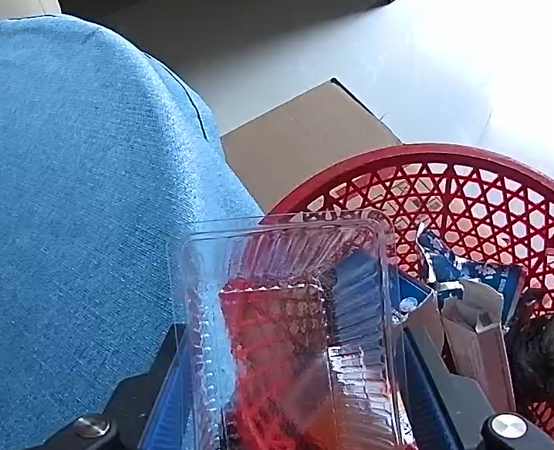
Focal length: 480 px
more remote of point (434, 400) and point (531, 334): Point (531, 334)
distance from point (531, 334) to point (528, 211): 3.2 inches
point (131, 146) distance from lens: 11.1 inches
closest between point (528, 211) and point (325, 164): Point (528, 211)
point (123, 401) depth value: 3.5 inches
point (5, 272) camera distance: 9.9 inches
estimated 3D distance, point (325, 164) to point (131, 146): 8.8 inches
